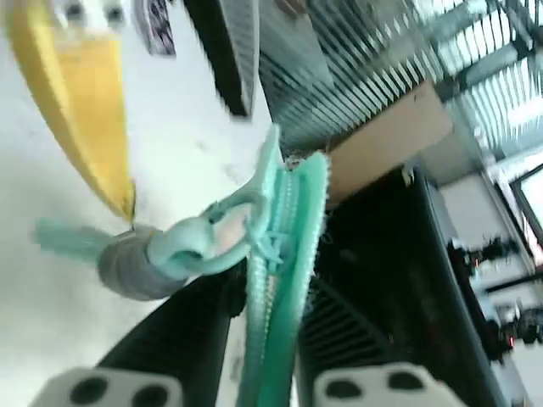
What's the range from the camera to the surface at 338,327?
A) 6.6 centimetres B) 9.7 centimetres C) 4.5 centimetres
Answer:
B) 9.7 centimetres
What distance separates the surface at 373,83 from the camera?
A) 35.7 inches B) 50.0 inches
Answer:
B) 50.0 inches
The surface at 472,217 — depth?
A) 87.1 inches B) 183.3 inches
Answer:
A) 87.1 inches
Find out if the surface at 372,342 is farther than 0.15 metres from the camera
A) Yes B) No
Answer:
B) No
